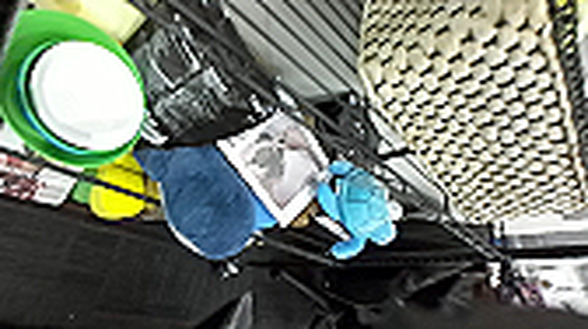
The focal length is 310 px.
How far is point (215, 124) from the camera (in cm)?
52.4
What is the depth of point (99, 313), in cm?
98.6
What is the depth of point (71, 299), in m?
0.937
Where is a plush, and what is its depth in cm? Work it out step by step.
Location: (218, 215)
Endpoints: (162, 150), (242, 248)
Apparent size = √((242 − 162)² + (248 − 150)²) = 127 px
Real size ≈ 23.5 cm
Depth = focal length × real size ÷ apparent size = 310 × 23.5 ÷ 127 = 57.4 cm
